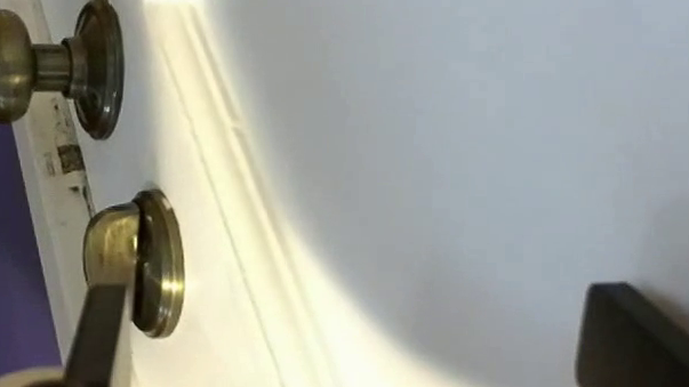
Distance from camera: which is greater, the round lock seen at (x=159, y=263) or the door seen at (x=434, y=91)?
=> The round lock
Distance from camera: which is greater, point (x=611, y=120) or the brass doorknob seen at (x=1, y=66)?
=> The brass doorknob seen at (x=1, y=66)
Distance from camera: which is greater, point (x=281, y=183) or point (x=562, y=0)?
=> Point (x=281, y=183)
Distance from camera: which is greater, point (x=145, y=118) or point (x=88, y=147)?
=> Point (x=88, y=147)
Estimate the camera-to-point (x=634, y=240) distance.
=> Approximately 7.0 in
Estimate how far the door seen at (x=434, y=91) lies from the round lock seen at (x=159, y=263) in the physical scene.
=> Approximately 6.1 in
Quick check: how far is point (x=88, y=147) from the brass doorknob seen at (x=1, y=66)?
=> Approximately 3.2 in
